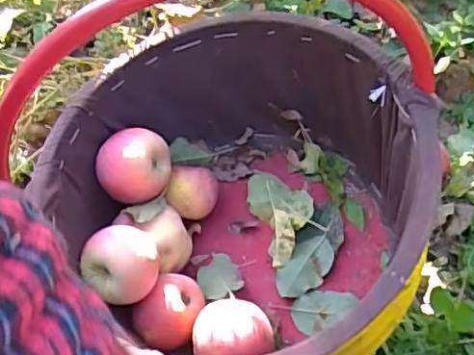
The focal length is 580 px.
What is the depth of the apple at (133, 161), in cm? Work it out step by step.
Endpoints: (134, 127), (134, 204)
Physical size ~ 8.7 cm
Apparent size = 204 - 127 = 77 px
Depth = focal length * physical size / apparent size = 580 * 8.7 / 77 = 65.5 cm
